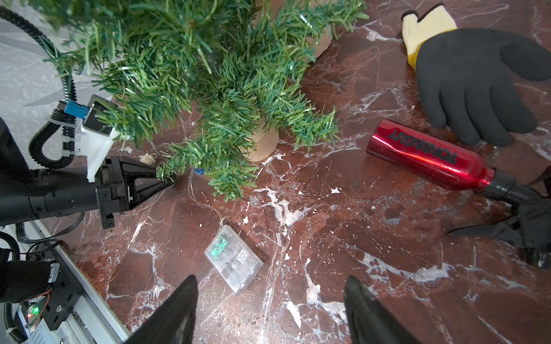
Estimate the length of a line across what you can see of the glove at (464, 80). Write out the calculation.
True size: about 14.3 cm
Edge pixels: (447, 125), (486, 28)
Size in pixels = sqrt((486 - 447)^2 + (125 - 28)^2) = 105 px
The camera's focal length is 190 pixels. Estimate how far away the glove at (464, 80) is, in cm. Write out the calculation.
Depth = focal length * true size / size in pixels = 190 * 14.3 / 105 = 25.9 cm
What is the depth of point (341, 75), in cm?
35.3
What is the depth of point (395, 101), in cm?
30.2
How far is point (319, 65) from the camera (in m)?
0.378
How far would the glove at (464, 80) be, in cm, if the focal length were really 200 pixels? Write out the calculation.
Depth = focal length * true size / size in pixels = 200 * 14.3 / 105 = 27.2 cm
